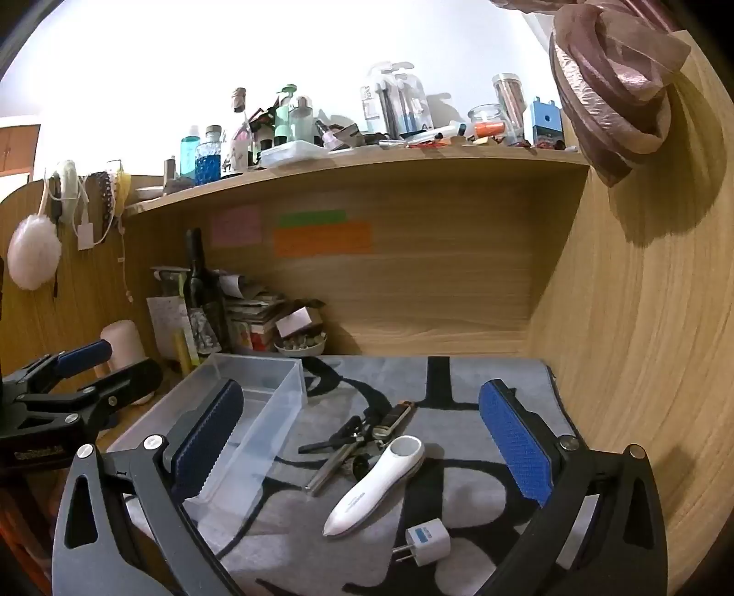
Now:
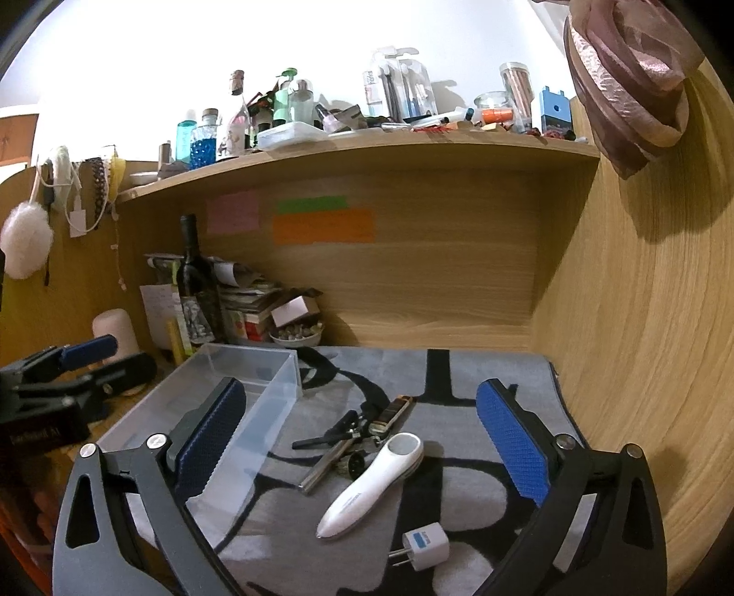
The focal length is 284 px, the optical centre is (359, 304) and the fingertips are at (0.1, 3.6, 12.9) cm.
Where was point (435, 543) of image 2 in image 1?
[437, 538]
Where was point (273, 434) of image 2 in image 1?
[279, 440]
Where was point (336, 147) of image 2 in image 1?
[335, 164]
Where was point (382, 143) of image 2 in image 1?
[379, 160]
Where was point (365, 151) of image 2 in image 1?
[363, 167]
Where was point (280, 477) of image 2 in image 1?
[287, 480]
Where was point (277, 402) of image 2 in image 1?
[282, 410]
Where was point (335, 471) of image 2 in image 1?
[340, 473]
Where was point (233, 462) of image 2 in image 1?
[241, 467]
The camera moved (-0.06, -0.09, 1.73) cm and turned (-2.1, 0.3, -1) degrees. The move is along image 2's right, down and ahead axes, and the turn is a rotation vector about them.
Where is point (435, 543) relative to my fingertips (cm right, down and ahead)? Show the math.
Same point in image 1: (437, 538)
Lens distortion: too large to triangulate
Depth: about 15.8 cm
Right of the camera: about 6.0 cm
Down from the camera: about 18.8 cm
From the fingertips = (right, down, depth) - fingertips = (6.0, 18.8, 15.8) - (0.1, 3.6, 12.9) = (5.9, 15.2, 2.9) cm
If I closed now, would that point be between the fingertips? no
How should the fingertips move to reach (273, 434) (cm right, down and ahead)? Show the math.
Same point in image 1: (279, 440)
Lens distortion: too large to triangulate
Depth: about 31.3 cm
Right of the camera: about -10.6 cm
Down from the camera: about 16.0 cm
From the fingertips = (right, down, depth) - fingertips = (-10.6, 16.0, 31.3) - (0.1, 3.6, 12.9) = (-10.7, 12.4, 18.4) cm
If I closed now, would that point be between the fingertips? no
